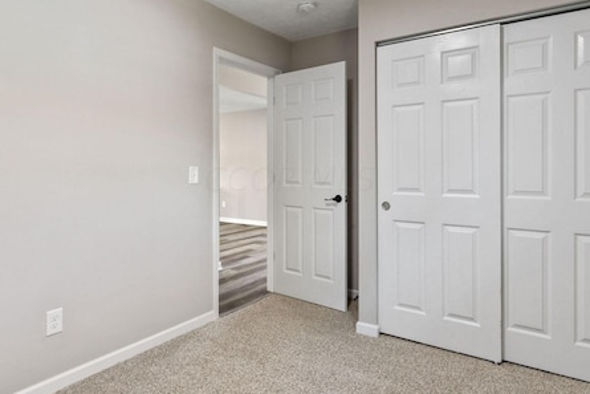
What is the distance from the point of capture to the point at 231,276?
14.0ft

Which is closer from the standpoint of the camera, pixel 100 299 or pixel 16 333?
pixel 16 333

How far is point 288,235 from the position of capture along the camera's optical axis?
3599 millimetres

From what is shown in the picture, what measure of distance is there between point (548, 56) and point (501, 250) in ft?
3.73

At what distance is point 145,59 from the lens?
2427 mm

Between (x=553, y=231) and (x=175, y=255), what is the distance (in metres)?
2.36

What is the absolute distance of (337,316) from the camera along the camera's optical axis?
3.16 meters

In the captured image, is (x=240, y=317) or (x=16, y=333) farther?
(x=240, y=317)

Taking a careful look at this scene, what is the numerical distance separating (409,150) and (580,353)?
1467 mm

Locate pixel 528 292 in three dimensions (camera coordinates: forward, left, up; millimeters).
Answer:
(2297, -1358, -551)

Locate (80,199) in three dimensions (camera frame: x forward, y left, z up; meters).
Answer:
(2.13, 1.20, -0.01)

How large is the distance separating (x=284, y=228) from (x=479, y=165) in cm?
182

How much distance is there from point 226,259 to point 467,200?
3.41m

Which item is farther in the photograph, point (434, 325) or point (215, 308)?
point (215, 308)

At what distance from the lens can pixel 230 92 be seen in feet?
20.6

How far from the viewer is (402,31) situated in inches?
99.8

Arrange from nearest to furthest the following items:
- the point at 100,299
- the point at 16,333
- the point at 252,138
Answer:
the point at 16,333 < the point at 100,299 < the point at 252,138

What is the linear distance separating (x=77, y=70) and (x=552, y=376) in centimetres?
314

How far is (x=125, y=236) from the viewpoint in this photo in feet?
7.81

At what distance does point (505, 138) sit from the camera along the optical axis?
2295 millimetres

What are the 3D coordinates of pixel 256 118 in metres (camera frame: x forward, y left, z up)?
(7.90, 0.80, 1.63)

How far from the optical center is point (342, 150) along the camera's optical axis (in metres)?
3.19

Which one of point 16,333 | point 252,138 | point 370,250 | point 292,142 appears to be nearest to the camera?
point 16,333
